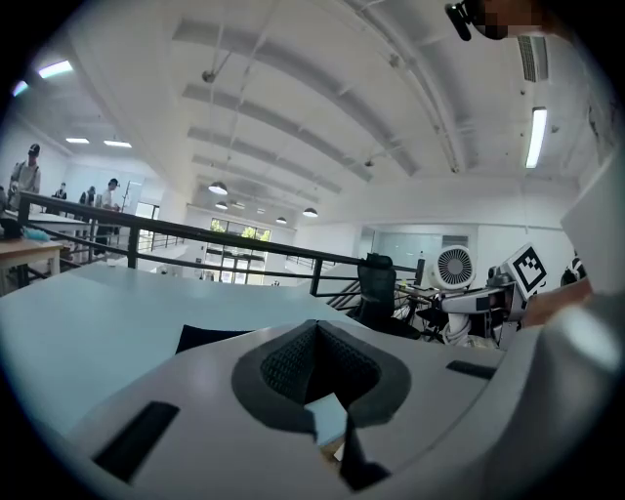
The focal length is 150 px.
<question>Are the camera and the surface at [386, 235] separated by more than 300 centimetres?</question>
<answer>Yes.</answer>
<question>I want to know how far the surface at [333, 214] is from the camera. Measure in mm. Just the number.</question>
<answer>6306</answer>
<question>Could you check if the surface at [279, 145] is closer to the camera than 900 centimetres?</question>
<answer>Yes.</answer>
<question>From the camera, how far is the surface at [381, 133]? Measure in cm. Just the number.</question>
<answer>262.7</answer>
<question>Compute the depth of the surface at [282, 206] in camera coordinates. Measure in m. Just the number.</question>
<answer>7.418</answer>
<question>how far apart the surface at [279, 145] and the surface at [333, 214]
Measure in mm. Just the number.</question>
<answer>3489</answer>
